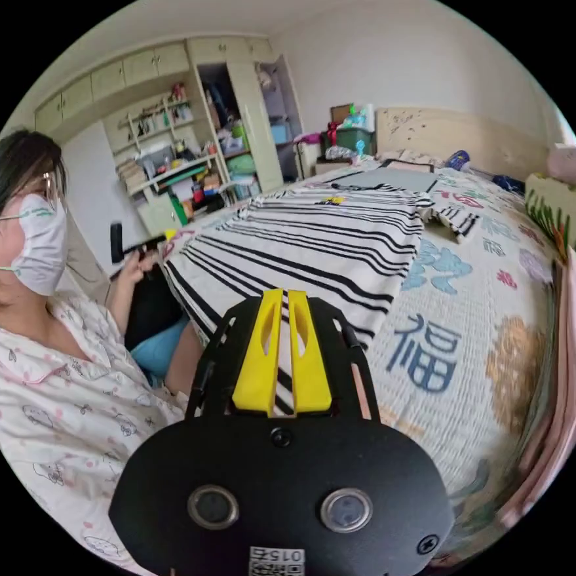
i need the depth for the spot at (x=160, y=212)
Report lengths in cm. Roughly 254.6 cm.
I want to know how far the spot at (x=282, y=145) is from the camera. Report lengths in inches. Around 134.7 in.
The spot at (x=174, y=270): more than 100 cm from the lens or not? No.
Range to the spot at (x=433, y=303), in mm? 289 mm, roughly.
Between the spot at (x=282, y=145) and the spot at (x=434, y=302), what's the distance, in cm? Roughly 446.2 cm.
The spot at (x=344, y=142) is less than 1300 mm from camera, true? No.
